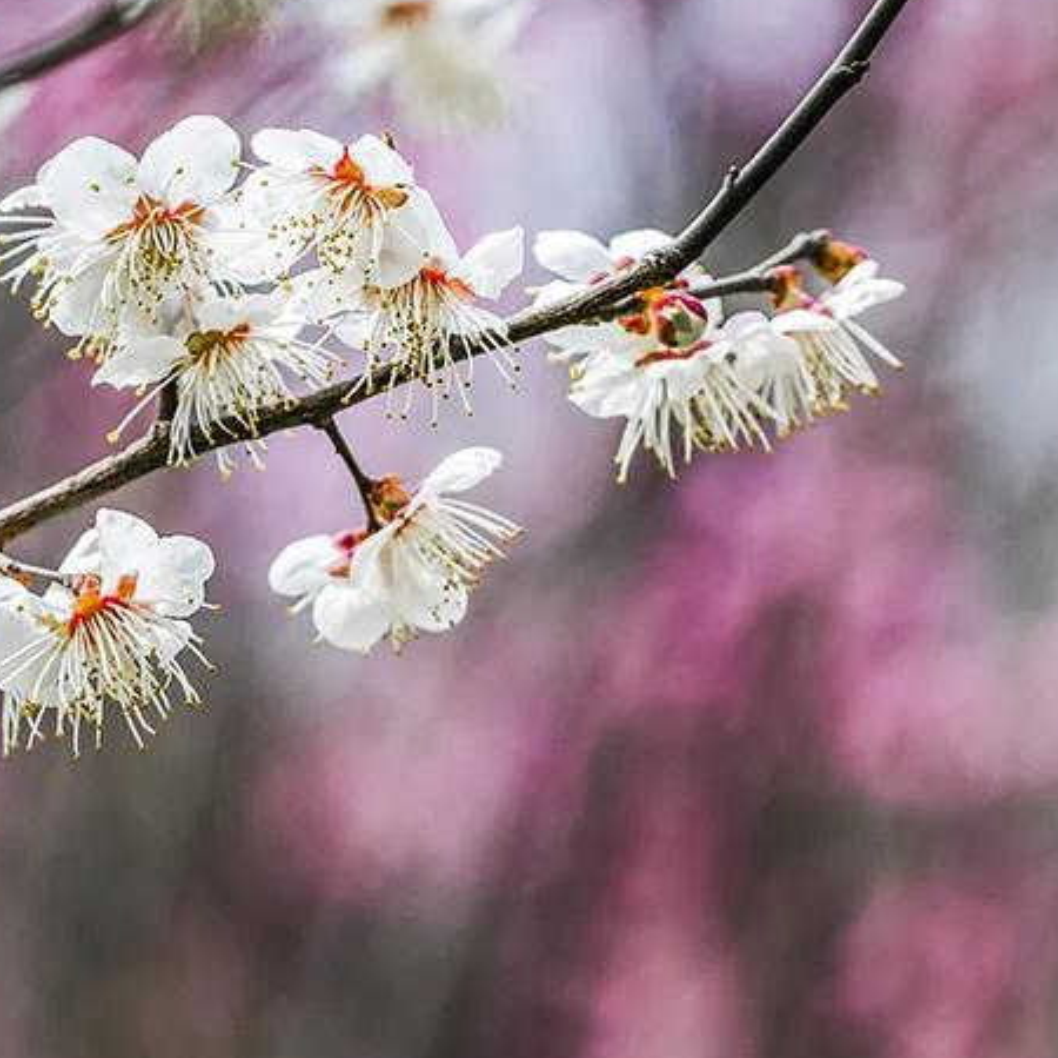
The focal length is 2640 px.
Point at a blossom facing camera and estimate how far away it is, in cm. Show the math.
Pixel: (130, 233)
Opposite edges: (5, 283), (236, 179)
Apparent size = √((236 − 5)² + (283 − 179)²) = 253 px
True size ≈ 2.5 cm
Distance = focal length × true size / apparent size = 2640 × 2.5 / 253 = 26.1 cm
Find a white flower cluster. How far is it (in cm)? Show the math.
Pixel: (250, 271)
Opposite edges: (5, 243), (504, 290)
Apparent size = √((504 − 5)² + (290 − 243)²) = 501 px
True size ≈ 5.0 cm
Distance = focal length × true size / apparent size = 2640 × 5.0 / 501 = 26.3 cm
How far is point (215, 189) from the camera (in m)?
0.26
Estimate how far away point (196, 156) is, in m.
0.26
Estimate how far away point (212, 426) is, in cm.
26.1
